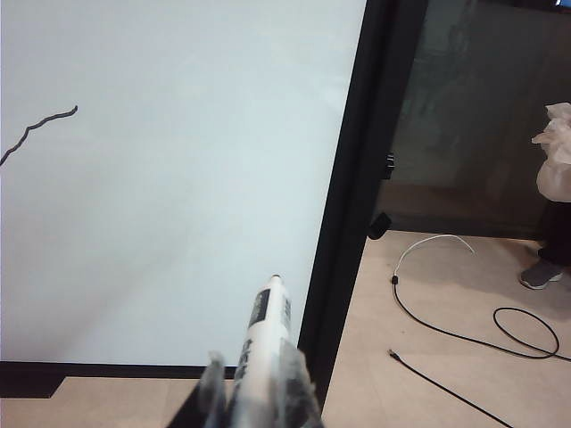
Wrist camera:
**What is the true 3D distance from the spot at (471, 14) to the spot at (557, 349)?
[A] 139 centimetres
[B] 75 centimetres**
[A] 139 centimetres

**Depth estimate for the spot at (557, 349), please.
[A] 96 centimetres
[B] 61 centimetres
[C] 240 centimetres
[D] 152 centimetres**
[D] 152 centimetres

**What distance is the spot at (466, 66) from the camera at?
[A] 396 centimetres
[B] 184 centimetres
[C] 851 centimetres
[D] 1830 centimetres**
[B] 184 centimetres

